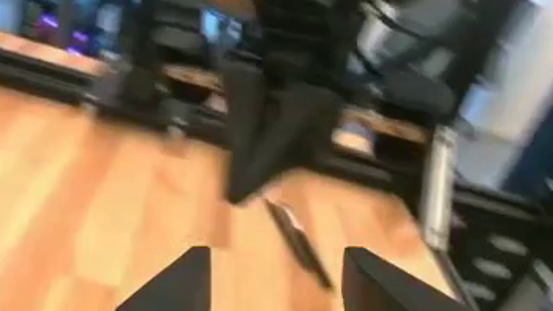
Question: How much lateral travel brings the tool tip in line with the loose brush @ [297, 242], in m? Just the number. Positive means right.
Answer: +0.051

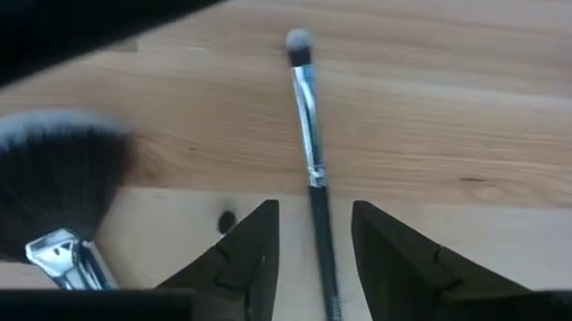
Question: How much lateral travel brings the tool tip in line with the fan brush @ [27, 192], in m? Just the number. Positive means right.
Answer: -0.094

